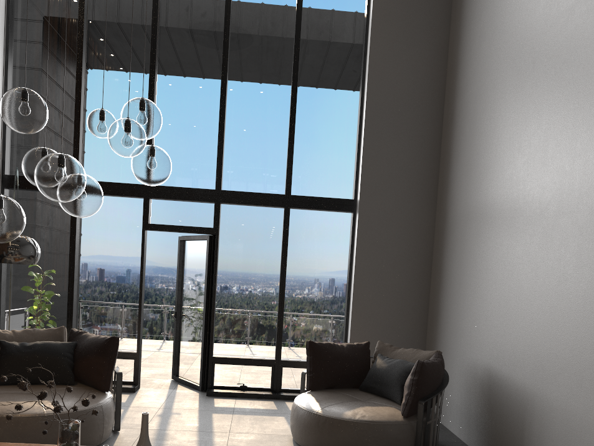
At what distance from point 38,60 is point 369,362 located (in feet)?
17.4

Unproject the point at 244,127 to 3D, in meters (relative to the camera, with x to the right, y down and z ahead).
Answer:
(-0.65, -1.16, 6.99)

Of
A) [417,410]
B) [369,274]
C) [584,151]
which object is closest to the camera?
[584,151]

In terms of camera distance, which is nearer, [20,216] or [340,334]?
[20,216]

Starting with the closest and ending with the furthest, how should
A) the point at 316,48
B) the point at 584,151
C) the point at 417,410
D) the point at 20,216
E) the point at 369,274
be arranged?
the point at 20,216 < the point at 584,151 < the point at 417,410 < the point at 369,274 < the point at 316,48

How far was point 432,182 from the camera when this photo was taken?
6.81 m

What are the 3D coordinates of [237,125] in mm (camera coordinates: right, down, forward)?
(-739, -1178, 6984)

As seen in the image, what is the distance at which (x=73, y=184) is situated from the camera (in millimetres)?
2680

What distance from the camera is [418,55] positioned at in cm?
694

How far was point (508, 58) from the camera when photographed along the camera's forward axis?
204 inches

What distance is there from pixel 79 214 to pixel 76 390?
235cm

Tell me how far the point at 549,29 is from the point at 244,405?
4652mm

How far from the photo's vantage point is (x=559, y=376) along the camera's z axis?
367 cm

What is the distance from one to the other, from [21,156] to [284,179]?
319cm

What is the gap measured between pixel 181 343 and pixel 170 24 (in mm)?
4000

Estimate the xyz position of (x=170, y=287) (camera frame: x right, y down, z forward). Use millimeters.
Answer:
(-5609, 2833, 23987)

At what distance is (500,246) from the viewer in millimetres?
4854

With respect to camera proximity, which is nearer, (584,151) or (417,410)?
(584,151)

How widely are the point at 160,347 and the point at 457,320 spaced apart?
642 cm

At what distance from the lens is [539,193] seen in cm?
429

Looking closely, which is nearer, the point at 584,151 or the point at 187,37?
the point at 584,151

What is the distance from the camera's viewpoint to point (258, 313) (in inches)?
267

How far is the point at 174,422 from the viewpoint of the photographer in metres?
5.19
